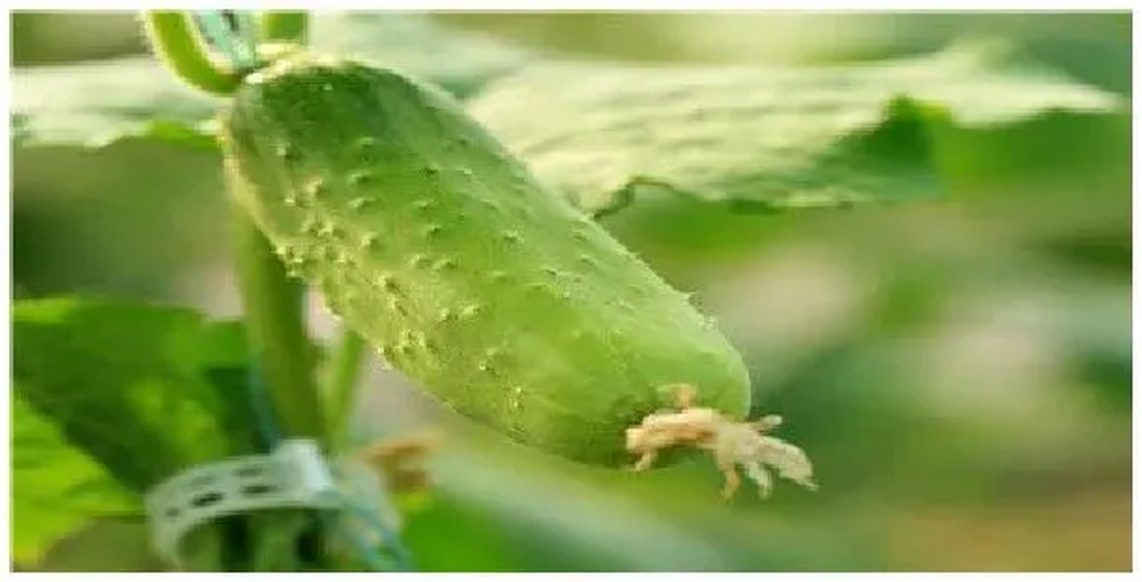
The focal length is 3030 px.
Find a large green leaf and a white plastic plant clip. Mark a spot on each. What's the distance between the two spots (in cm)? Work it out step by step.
Large green leaf: at (762, 126), depth ≈ 53.9 cm
White plastic plant clip: at (238, 491), depth ≈ 51.8 cm
Gap in the image plane ≈ 11.1 cm
Depth gap = 53.9 − 51.8 = 2.1 cm
Total distance = √(gap in the image plane² + depth gap²) = √(11.1² + 2.1²) = 11.3 cm
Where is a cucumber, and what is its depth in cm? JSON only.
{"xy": [465, 261], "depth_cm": 47.0}
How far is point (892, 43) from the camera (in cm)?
57.9
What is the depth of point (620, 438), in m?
0.467
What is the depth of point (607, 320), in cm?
46.4
